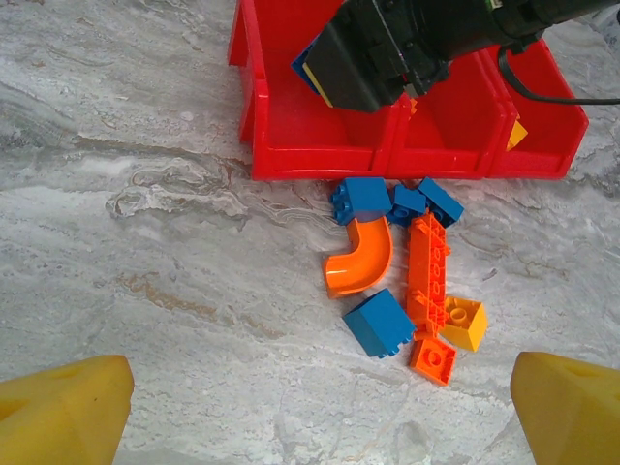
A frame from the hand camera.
To get my fingers lined up with the yellow brick at (463,323), which way and how far do I move sideways? A rough figure will do. Use a full sentence.
To line the gripper up with the yellow brick at (463,323), it needs to move 12 cm right.

What's the approach-axis offset to the yellow brick at (463,323) from the fingertips? A rough figure will do. Use a full sentence.
Ignoring sideways offset, the yellow brick at (463,323) is ahead of the fingertips along the approach axis by 18 cm.

